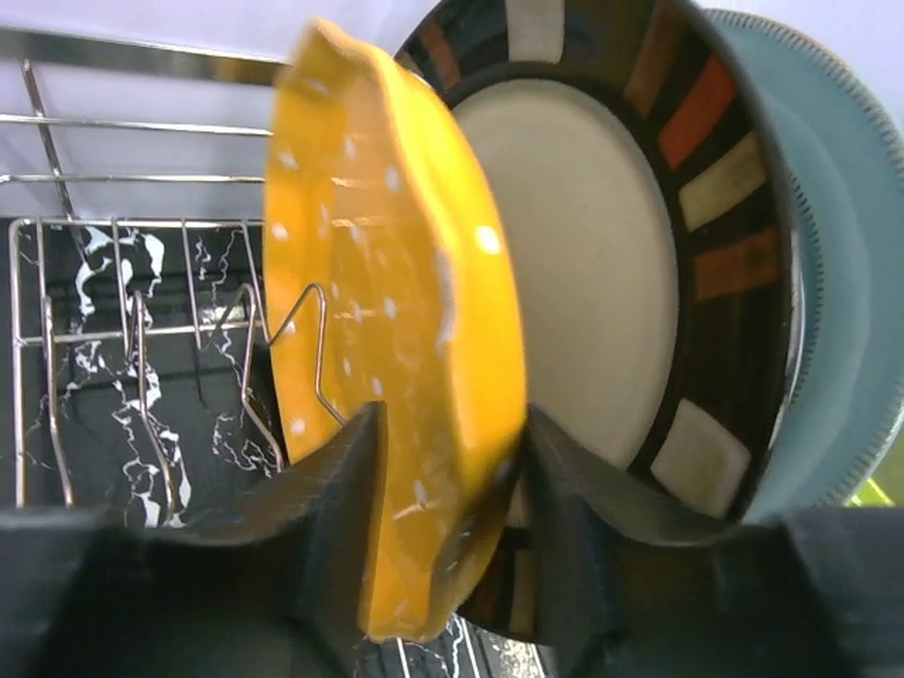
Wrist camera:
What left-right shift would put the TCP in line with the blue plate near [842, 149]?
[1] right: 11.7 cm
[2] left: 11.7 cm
[1]
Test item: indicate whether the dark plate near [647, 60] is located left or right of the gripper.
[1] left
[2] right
[2]
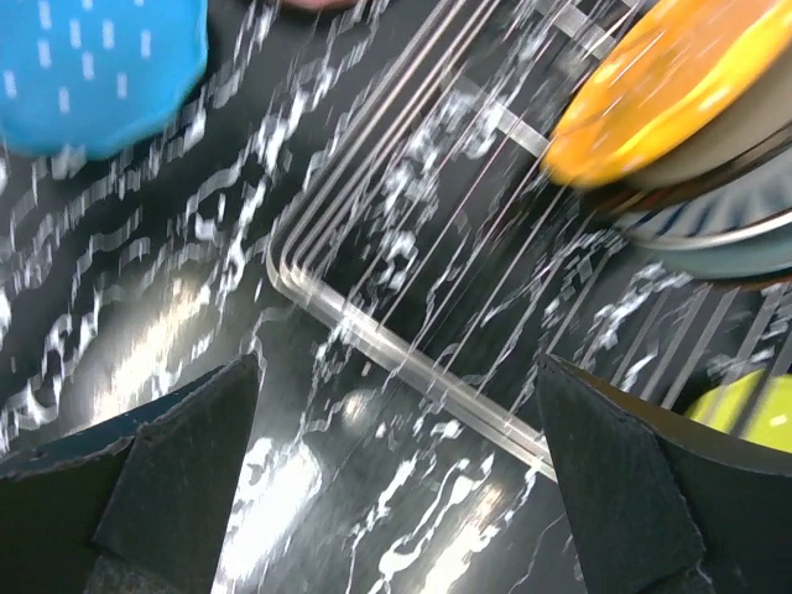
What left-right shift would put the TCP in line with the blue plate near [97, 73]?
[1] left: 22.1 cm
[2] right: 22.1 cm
[1]
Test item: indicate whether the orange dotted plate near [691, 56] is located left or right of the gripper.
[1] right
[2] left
[1]
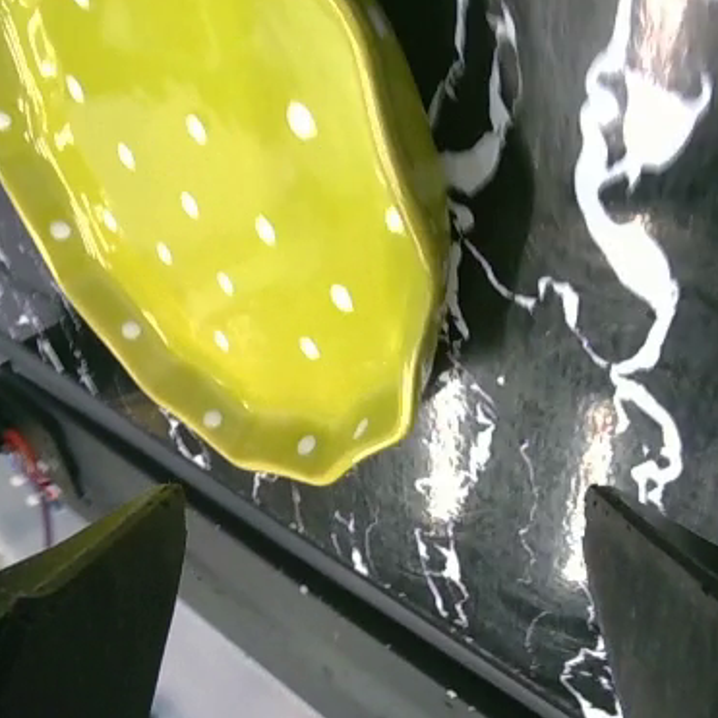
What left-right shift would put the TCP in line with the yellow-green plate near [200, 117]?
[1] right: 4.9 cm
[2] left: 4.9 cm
[2]
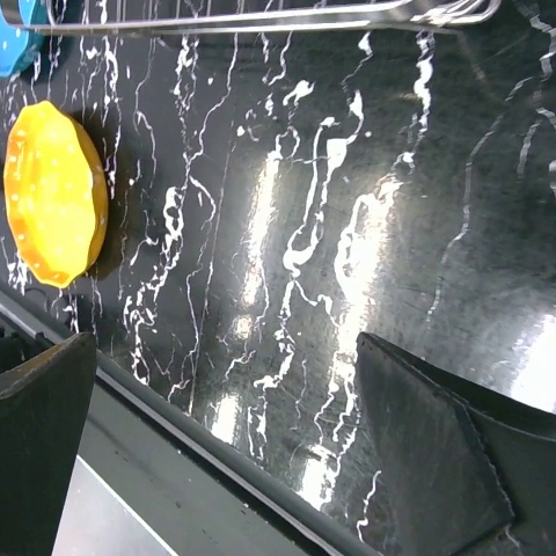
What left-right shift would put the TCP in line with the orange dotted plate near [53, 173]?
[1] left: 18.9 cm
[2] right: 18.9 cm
[1]
